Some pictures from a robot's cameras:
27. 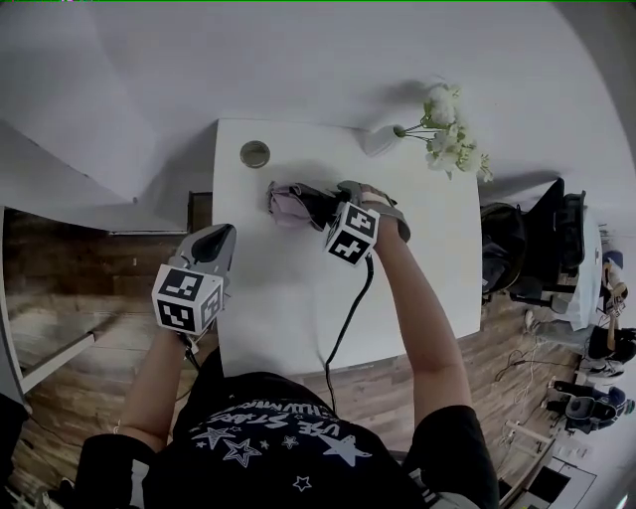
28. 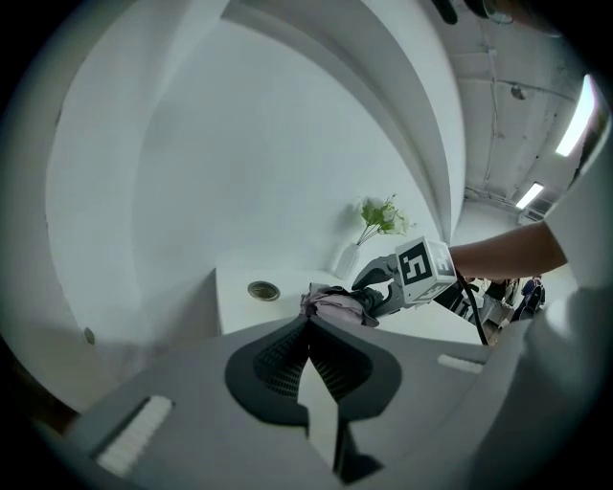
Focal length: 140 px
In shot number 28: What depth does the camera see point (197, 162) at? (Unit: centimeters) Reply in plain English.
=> Approximately 20.7 cm.
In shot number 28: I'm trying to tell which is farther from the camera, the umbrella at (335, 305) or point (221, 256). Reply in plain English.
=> It's point (221, 256).
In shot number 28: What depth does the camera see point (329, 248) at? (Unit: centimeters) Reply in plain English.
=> Approximately 48.3 cm.
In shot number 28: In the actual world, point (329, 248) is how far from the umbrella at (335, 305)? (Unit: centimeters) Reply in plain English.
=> That's roughly 29.2 cm.
